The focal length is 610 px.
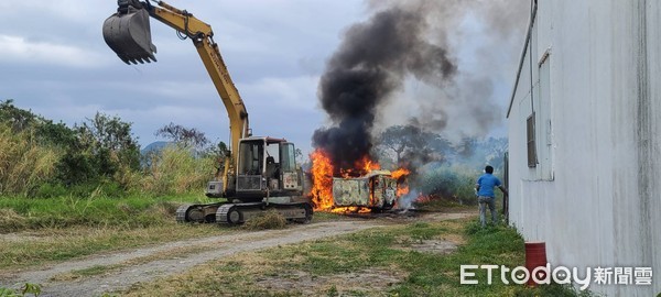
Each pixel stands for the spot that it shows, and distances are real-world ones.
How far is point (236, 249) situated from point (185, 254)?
1.31 m

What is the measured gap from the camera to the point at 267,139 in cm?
1947

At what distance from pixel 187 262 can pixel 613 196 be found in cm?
806

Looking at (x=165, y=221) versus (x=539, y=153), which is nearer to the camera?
(x=539, y=153)

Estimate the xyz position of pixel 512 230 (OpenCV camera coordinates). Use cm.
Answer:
(446, 201, 1482)

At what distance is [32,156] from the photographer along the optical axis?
21469 millimetres

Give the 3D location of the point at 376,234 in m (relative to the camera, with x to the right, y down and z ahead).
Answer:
(1.18, 2.23, 15.63)

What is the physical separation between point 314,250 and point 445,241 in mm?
3595

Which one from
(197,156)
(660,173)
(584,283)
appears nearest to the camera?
(660,173)

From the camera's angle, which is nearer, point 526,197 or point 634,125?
point 634,125

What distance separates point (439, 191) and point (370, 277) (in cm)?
2615

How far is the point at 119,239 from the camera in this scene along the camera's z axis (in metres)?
14.9

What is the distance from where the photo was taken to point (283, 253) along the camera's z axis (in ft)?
39.4

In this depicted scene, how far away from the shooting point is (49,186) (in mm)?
20547

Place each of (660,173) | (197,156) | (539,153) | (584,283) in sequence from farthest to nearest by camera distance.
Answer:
(197,156), (539,153), (584,283), (660,173)

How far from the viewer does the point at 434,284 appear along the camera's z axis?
8.44 meters

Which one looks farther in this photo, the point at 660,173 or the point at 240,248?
the point at 240,248

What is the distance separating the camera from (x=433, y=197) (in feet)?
111

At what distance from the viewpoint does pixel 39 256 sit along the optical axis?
1212cm

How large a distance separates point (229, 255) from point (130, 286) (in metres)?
3.51

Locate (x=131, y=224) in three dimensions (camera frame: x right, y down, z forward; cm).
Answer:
(-580, 223, 1769)

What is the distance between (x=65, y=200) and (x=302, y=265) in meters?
11.8

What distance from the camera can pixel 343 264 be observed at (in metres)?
10.6
